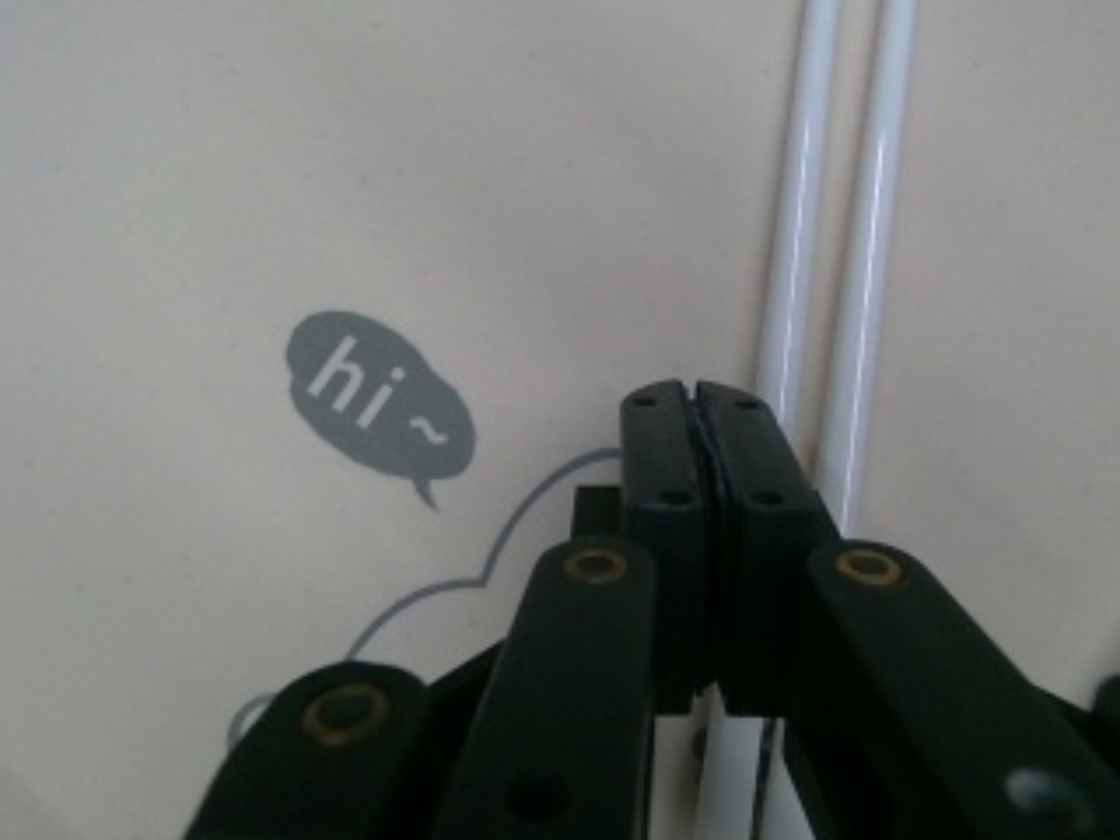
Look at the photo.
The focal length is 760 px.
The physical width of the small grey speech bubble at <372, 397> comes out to 2 cm.
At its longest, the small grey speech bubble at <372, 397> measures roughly 3 cm.
